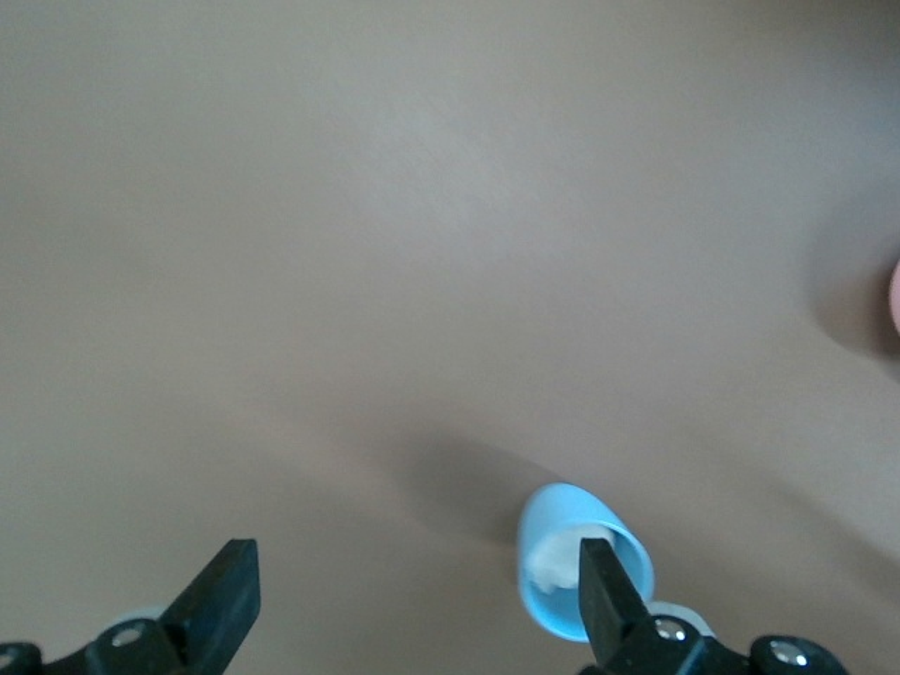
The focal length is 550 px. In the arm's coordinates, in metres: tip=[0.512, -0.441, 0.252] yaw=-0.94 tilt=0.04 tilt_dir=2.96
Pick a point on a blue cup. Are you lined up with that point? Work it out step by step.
Blue cup: at (560, 506)
Where the gripper would land: (452, 384)
Error right in the image ~ 0.074 m
Error up in the image ~ -0.076 m
Image right, in the arm's axes = (cos(yaw), sin(yaw)) = (cos(-0.94), sin(-0.94)) = (0.590, -0.808)
Image up, in the arm's axes = (-sin(yaw), cos(yaw)) = (0.808, 0.590)
Move = error right * image right + error up * image up = 0.074 * (0.590, -0.808) + (-0.076) * (0.808, 0.590) = (-0.018, -0.105) m
Target = tip + move = (0.512, -0.441) + (-0.018, -0.105) = (0.494, -0.546) m
Length of the move = sqrt((-0.018)**2 + (-0.105)**2) = 0.107 m
Lined up (within 0.02 m)? 0.107 >= 0.02, so no
